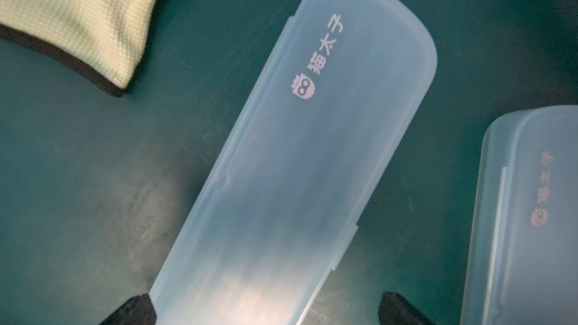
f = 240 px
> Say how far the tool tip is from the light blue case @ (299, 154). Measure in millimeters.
Roughly 63 millimeters.
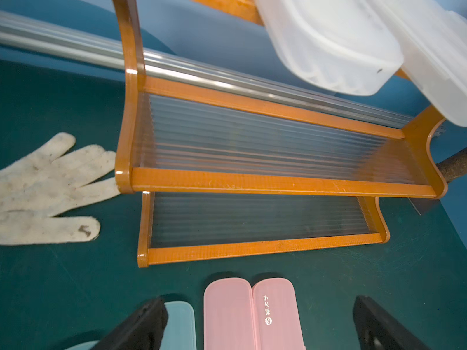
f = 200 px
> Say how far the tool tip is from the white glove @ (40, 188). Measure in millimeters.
Roughly 360 millimeters.
